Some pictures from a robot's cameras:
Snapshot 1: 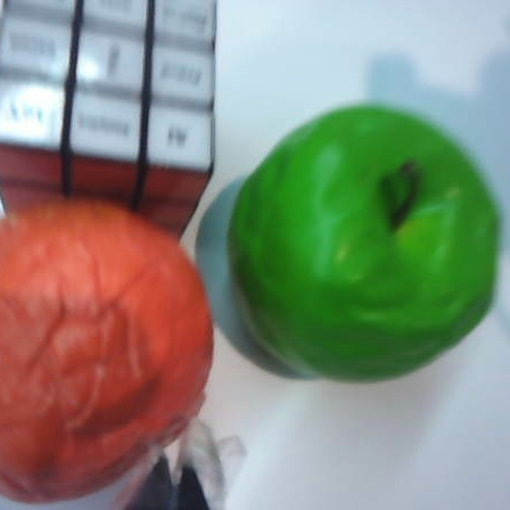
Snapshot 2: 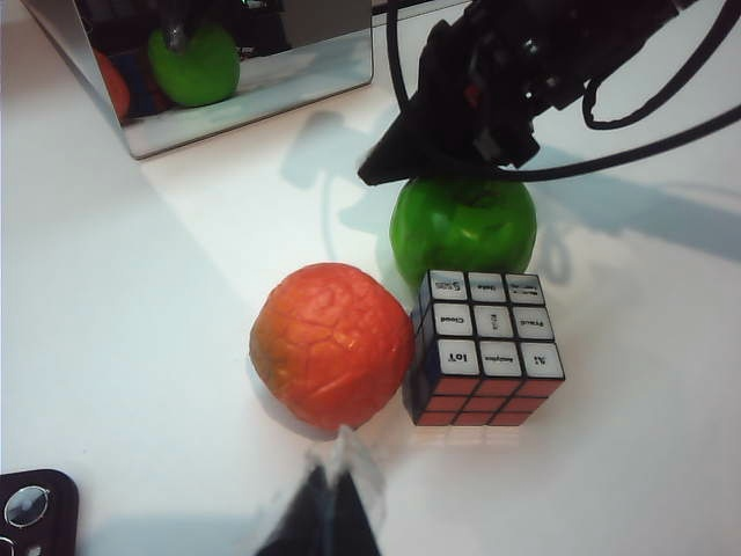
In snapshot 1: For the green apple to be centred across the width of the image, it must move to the left.
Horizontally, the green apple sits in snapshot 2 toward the left.
